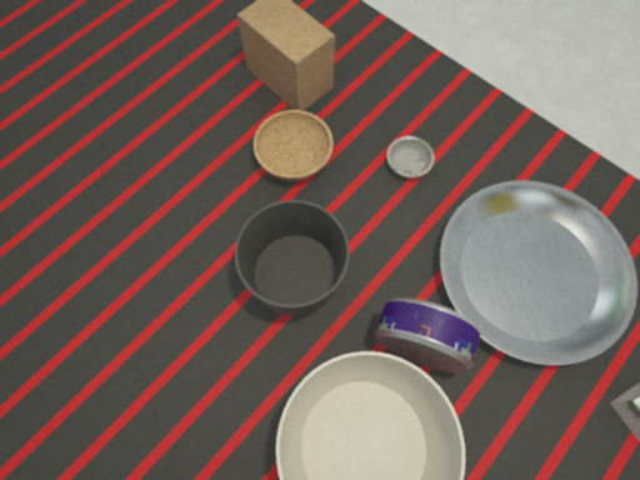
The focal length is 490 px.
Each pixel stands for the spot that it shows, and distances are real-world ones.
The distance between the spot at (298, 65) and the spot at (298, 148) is 8.9 cm.
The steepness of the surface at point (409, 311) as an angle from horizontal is 34 degrees.
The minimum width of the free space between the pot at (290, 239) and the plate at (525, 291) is 9.3 cm.
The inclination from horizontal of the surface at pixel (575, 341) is 30 degrees.
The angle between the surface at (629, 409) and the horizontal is 89 degrees.
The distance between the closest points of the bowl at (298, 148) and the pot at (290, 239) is 4.8 cm.
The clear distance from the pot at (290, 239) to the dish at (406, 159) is 10.5 cm.
